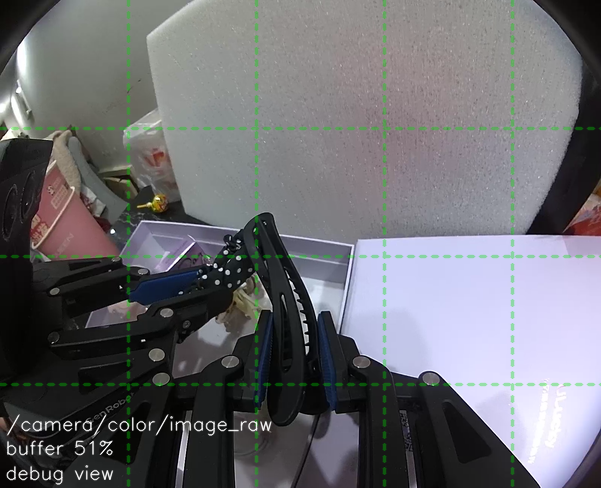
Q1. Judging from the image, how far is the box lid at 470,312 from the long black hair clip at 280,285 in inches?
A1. about 3.9 inches

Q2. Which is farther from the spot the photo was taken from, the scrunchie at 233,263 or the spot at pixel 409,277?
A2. the scrunchie at 233,263

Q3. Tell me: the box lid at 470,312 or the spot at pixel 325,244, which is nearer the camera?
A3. the box lid at 470,312

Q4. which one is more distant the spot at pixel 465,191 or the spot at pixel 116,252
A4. the spot at pixel 116,252

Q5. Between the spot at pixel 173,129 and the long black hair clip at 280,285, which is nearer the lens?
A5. the long black hair clip at 280,285

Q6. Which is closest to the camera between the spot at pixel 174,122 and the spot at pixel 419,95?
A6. the spot at pixel 419,95

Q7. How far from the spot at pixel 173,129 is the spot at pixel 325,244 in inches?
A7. about 7.6 inches

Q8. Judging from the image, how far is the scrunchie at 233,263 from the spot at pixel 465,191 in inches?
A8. about 5.9 inches

